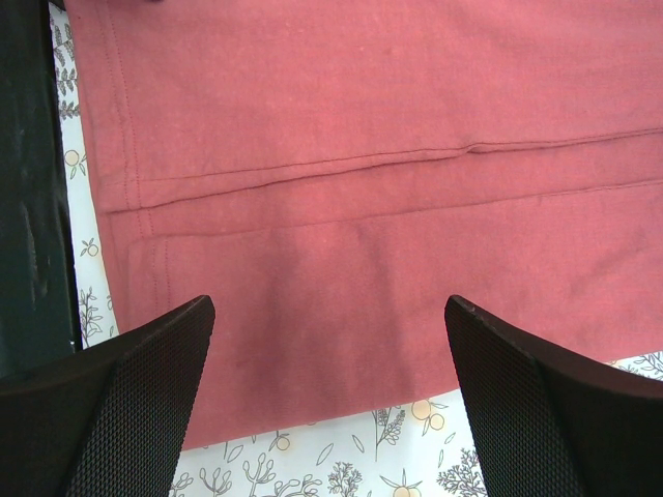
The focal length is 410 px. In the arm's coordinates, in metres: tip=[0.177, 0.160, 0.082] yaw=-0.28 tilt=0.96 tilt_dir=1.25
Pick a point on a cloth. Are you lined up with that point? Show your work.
Cloth: pixel (333, 166)
Where the gripper would land if lowered straight down: (323, 300)
Gap right in the picture ≈ 0.006 m
Gap up in the picture ≈ 0.073 m
Picture right, in the arm's axes = (cos(yaw), sin(yaw)) = (cos(-0.28), sin(-0.28)) = (0.961, -0.276)
Picture up, in the arm's axes = (-sin(yaw), cos(yaw)) = (0.276, 0.961)
Move = gap right × picture right + gap up × picture up = 0.006 × (0.961, -0.276) + 0.073 × (0.276, 0.961) = (0.026, 0.068) m
Target = tip + move = (0.177, 0.160) + (0.026, 0.068) = (0.203, 0.228) m
Distance to move = √(0.026² + 0.068²) = 0.073 m
Lined up (within 0.02 m)? 0.073 ≥ 0.02, so no
